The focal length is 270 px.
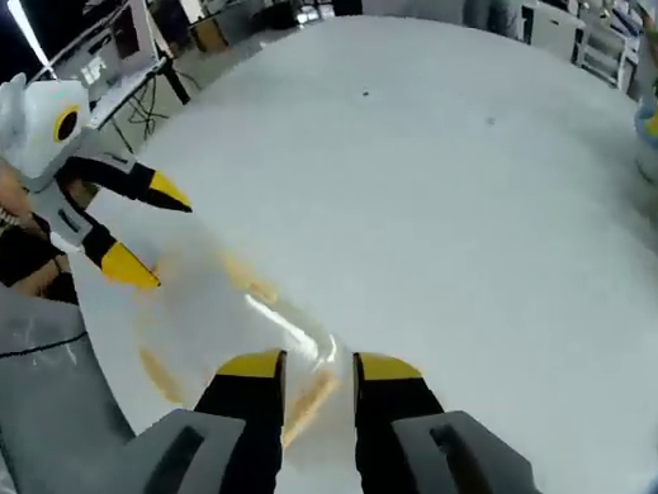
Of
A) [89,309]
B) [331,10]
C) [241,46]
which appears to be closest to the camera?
[89,309]

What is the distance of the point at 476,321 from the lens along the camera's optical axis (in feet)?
0.676

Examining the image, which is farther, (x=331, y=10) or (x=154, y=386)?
(x=331, y=10)

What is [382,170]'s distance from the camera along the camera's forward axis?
1.020 feet

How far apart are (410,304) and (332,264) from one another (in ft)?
0.276

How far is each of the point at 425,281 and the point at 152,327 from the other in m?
0.308

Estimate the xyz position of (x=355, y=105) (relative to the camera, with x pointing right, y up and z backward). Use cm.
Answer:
(4.6, 22.9, -39.3)

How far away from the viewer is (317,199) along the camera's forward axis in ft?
1.009

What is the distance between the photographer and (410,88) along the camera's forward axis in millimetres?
397

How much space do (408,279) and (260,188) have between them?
0.219 meters

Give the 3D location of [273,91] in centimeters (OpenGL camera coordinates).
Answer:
(-11.4, 32.5, -48.6)

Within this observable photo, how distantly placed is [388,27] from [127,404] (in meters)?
1.060

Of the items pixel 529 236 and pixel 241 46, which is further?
pixel 241 46

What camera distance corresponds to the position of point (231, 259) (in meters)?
0.290

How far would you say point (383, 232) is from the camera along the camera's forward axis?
269mm

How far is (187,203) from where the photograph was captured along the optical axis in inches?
8.51

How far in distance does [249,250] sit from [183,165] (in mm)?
262

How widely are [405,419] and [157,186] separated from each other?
239mm

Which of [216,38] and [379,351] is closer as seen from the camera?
[379,351]

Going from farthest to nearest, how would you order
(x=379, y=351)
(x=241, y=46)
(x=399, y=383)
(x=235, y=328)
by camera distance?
(x=241, y=46) → (x=235, y=328) → (x=379, y=351) → (x=399, y=383)

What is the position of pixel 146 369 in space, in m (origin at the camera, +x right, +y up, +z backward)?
(-0.209, -0.146, -0.235)

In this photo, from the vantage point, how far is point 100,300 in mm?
302

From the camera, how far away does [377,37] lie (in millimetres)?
568
